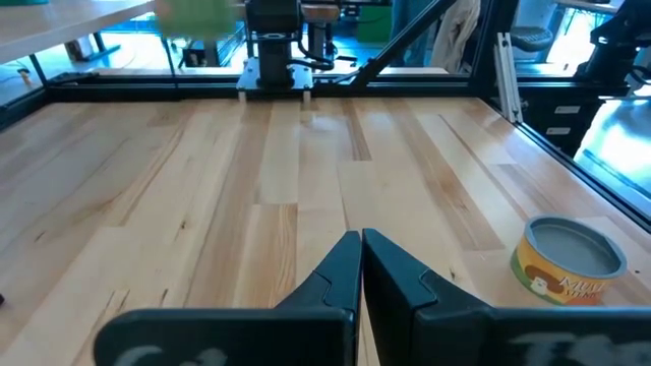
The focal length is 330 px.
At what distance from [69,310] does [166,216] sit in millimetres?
103

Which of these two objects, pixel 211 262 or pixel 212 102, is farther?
pixel 212 102

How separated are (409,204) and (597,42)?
1.769 ft

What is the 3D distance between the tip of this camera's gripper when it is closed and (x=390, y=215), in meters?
0.207

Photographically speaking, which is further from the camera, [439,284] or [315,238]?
[315,238]

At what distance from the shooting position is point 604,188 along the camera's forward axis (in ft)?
1.150

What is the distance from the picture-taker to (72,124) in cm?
46.0

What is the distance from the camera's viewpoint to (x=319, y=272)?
0.241 ft

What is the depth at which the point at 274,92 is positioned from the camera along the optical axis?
0.539 m

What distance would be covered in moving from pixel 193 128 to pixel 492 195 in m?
0.387

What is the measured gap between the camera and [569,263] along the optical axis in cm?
22.9

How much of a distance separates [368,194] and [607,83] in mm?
559

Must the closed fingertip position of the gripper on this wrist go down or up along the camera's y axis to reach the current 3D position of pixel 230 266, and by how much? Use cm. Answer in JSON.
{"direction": "down", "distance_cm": 4.3}

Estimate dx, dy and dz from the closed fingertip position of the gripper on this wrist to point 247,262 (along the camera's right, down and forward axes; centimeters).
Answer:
(-7.4, 4.1, 15.0)

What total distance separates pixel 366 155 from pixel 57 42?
0.317m

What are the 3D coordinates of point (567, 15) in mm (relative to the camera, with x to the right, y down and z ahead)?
(2448, -1754, 3346)

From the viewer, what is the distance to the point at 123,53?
3136mm

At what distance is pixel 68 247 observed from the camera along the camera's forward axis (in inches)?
10.53

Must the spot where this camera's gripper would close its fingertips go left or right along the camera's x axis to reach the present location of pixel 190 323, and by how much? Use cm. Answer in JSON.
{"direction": "left", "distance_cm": 2.5}

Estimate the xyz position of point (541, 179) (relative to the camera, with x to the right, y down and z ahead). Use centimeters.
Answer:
(23.9, -0.8, 36.7)

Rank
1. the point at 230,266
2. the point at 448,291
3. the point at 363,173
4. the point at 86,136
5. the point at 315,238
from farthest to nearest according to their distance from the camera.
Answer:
the point at 86,136 > the point at 363,173 > the point at 315,238 > the point at 230,266 > the point at 448,291

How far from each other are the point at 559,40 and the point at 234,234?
4.312 metres

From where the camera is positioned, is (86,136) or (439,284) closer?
(439,284)

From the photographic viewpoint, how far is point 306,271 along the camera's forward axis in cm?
25.3

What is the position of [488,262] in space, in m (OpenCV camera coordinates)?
(0.129, 0.061, 0.264)

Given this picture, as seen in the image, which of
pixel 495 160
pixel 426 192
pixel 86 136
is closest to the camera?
pixel 426 192

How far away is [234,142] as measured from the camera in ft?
1.387
